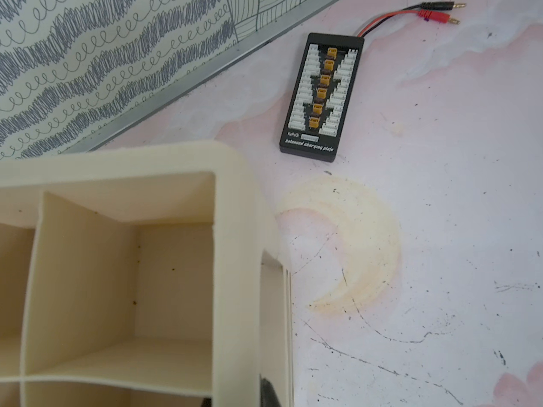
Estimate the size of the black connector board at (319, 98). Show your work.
Actual size ≈ 14.6 cm
Endpoints: (305, 156), (336, 35)
Size in pixels = √((336 - 305)² + (156 - 35)²) = 125 px
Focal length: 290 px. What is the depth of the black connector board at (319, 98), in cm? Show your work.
Distance = focal length × actual size / size in pixels = 290 × 14.6 / 125 = 33.9 cm
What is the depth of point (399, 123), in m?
0.34
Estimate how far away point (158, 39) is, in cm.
36.0
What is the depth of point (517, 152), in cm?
30.8
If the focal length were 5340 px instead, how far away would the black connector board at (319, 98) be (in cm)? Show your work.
Distance = focal length × actual size / size in pixels = 5340 × 14.6 / 125 = 623.7 cm
